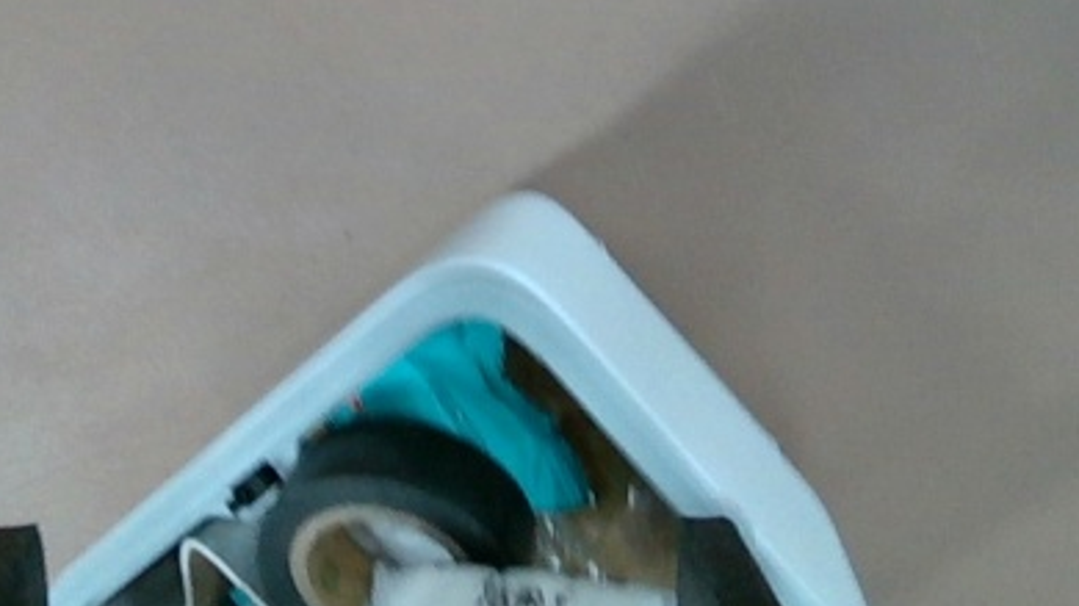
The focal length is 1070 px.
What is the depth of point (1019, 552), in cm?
31.0
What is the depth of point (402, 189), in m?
0.330
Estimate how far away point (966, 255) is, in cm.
30.2
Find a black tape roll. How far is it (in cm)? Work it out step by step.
Pixel: (383, 491)
Edge pixels: (266, 585), (494, 459)
Size in the image = sqrt((494 - 266)**2 + (585 - 459)**2) = 260 px
True size ~ 5.7 cm
Depth = focal length * true size / size in the image = 1070 * 5.7 / 260 = 23.5 cm
